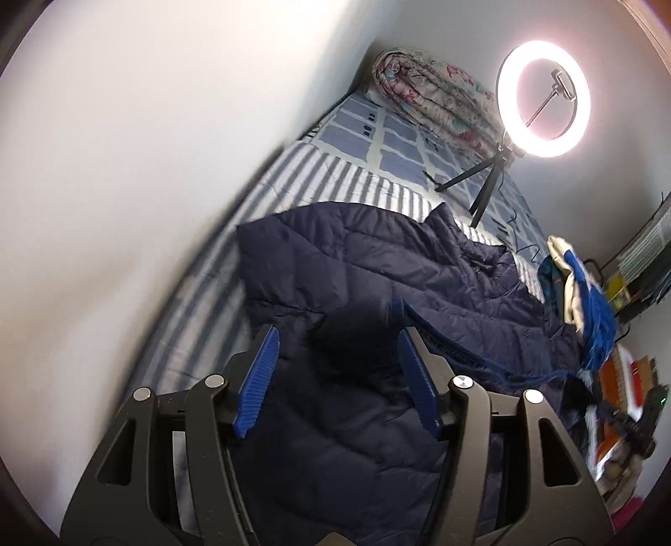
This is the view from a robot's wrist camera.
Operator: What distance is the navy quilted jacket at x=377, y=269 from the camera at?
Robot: 286 mm
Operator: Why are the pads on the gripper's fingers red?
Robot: The pads are blue, not red.
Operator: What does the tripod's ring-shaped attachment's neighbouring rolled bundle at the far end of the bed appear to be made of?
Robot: Soft, floral-patterned fabric
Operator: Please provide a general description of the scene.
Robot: A dark navy quilted garment is spread out on a bed with striped and patterned bedding, and a lit ring light on a tripod stands farther back. A rolled floral bundle rests at the far end, and assorted fabrics and other items are cluttered on the right. Black gripper fingers with blue pads are visible in the foreground.
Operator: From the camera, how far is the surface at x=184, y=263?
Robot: 221 mm
